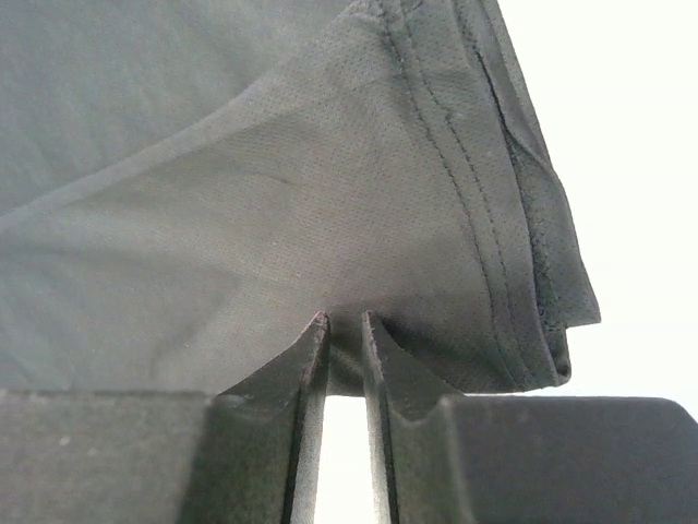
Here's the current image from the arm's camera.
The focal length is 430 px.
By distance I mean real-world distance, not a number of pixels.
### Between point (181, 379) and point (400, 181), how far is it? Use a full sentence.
The segment joining point (400, 181) and point (181, 379) has a length of 12.8 cm.

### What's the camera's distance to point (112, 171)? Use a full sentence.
Point (112, 171) has a depth from the camera of 16.1 cm.

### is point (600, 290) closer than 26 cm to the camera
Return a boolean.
True

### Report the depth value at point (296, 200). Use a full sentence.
The range from the camera to point (296, 200) is 13.9 cm.

